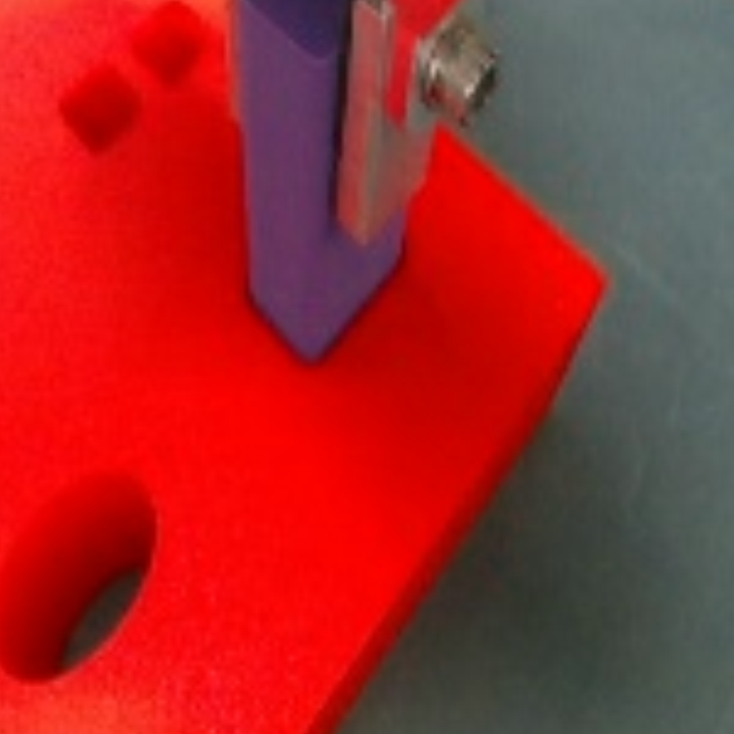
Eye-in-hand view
The picture puts the spot at column 594, row 638 at a depth of 21 cm.
The picture puts the spot at column 344, row 692 at a depth of 17 cm.
The picture puts the spot at column 207, row 423 at a depth of 17 cm.
The picture puts the spot at column 457, row 100 at a depth of 11 cm.
The picture puts the spot at column 530, row 638 at a depth of 20 cm.
The picture puts the spot at column 124, row 247 at a depth of 18 cm.
By my estimate, the spot at column 168, row 51 is 22 cm from the camera.
The spot at column 594, row 638 and the spot at column 344, row 692 are 7 cm apart.
